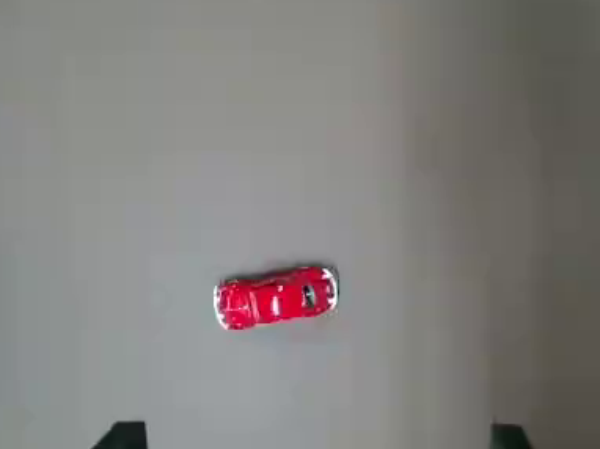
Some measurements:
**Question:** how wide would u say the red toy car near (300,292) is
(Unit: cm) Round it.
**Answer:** Close to 4 centimetres.

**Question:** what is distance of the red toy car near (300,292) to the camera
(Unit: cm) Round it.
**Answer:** The red toy car near (300,292) sits about 56 centimetres away.

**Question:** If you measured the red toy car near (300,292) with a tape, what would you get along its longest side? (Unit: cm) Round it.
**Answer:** Probably 12 centimetres.

